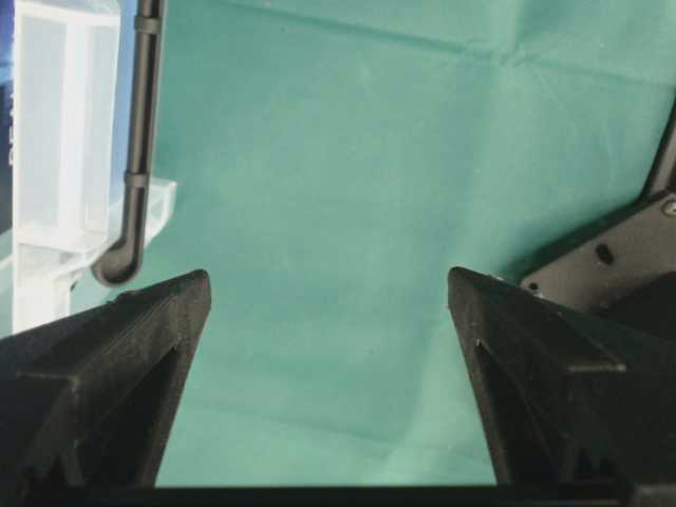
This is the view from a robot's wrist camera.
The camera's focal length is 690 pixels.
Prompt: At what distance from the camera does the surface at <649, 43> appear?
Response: ~346 mm

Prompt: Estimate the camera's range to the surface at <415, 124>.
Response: ~368 mm

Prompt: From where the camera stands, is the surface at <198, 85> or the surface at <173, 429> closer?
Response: The surface at <198, 85>

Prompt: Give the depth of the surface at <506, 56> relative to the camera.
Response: ~353 mm

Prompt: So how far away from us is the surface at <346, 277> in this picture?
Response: ~403 mm

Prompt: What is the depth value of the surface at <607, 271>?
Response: ~354 mm

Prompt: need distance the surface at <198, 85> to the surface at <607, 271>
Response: ~237 mm

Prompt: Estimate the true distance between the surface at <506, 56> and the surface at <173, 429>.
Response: ~305 mm

